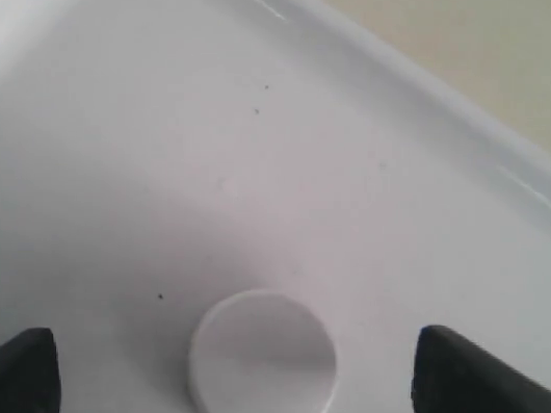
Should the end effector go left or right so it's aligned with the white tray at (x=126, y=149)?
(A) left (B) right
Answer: A
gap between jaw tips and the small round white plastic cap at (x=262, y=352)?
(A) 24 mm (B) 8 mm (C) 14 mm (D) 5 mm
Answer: A
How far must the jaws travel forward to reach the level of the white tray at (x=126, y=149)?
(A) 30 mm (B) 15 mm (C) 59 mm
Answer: C
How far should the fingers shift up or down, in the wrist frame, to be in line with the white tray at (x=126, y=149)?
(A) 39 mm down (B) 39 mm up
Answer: B
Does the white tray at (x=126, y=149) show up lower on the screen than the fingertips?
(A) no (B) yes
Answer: A
